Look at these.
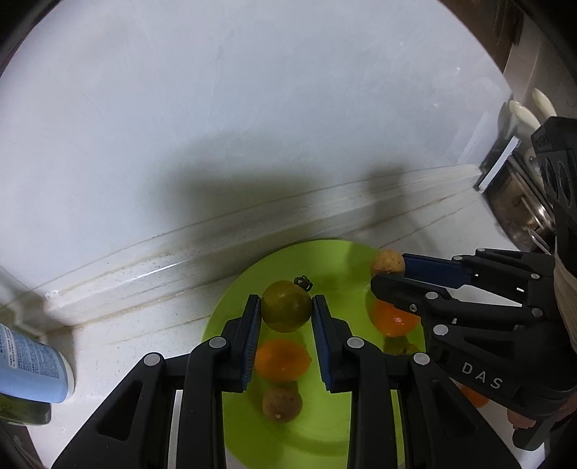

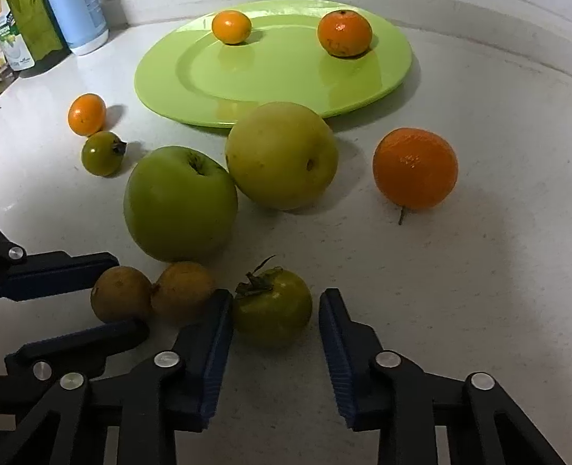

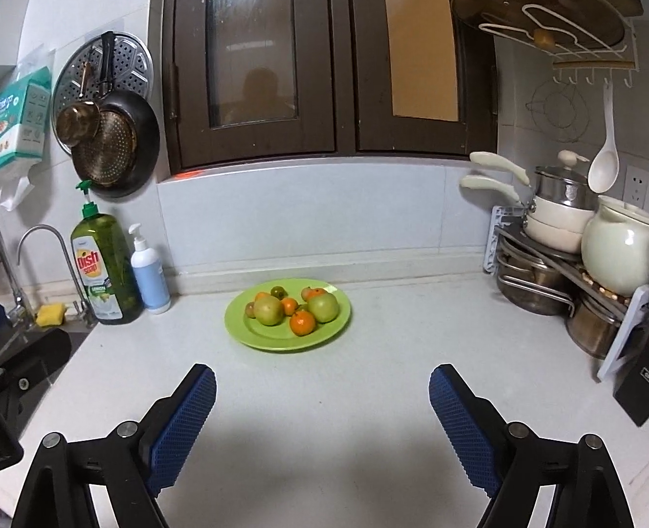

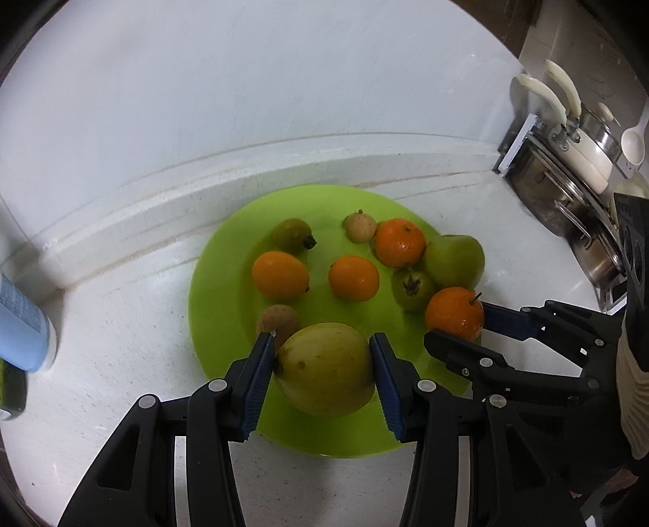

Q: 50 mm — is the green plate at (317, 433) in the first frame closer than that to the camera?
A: no
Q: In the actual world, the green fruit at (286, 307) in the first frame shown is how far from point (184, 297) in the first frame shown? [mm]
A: 117
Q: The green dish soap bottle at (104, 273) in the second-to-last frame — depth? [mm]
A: 459
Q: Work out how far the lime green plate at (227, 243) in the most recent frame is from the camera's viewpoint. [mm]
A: 174
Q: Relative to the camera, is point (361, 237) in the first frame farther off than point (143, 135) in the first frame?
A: yes
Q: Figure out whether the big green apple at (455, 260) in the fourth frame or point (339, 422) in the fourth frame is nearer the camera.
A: point (339, 422) in the fourth frame
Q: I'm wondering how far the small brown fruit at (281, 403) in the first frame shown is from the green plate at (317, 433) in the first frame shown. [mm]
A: 50
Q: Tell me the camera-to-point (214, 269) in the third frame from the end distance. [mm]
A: 144
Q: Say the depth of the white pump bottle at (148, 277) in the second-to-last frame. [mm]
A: 509
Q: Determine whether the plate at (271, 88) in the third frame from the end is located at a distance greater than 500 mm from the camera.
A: no
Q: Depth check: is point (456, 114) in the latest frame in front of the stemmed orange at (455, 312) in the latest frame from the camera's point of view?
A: no
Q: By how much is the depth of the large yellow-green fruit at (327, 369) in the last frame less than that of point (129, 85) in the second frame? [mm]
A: 148
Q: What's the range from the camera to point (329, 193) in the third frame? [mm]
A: 574
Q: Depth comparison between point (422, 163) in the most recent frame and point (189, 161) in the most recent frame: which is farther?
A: point (422, 163) in the most recent frame
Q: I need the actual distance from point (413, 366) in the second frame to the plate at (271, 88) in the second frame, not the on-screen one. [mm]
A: 194
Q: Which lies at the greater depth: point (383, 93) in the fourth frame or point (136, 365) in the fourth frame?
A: point (383, 93) in the fourth frame
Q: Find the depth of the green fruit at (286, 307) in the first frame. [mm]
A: 107
